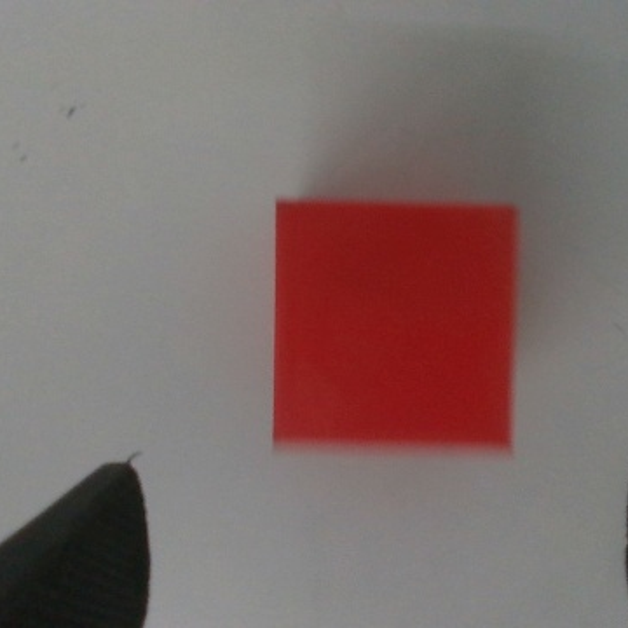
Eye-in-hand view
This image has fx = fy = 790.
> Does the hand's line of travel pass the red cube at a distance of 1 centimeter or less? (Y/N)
N
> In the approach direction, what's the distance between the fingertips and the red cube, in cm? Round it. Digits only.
5
